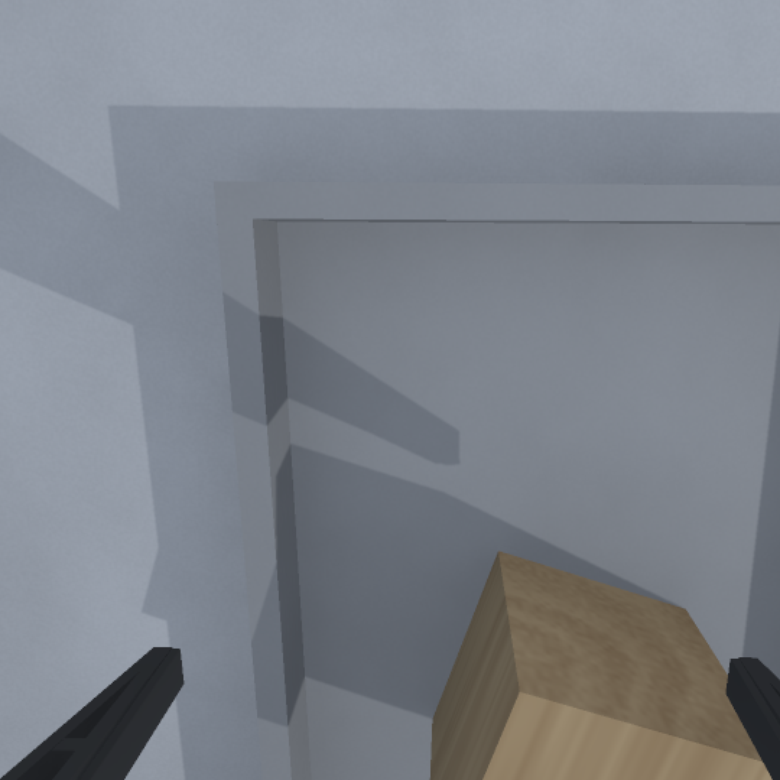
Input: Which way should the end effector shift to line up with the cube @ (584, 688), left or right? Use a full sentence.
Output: Horizontally, the cube @ (584, 688) is offset from the gripper to the right.
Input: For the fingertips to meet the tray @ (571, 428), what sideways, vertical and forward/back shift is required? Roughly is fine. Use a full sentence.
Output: I can touch the tray @ (571, 428) with my fingertips by moving 2 cm to the right, 3 cm up and 4 cm forward.
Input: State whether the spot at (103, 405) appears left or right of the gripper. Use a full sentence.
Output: Relative to the gripper, the spot at (103, 405) is on the left.
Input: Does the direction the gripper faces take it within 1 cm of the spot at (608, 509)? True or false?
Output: false
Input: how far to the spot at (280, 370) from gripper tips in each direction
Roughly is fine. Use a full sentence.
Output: The hand-frame displacement from the fingertips to the spot at (280, 370) is 4 cm to the left, 4 cm up and 3 cm forward.
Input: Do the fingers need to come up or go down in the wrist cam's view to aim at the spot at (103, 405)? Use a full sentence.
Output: Pointing the TCP at the spot at (103, 405) means moving it in the image up.
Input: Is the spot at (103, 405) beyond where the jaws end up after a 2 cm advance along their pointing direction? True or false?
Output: true
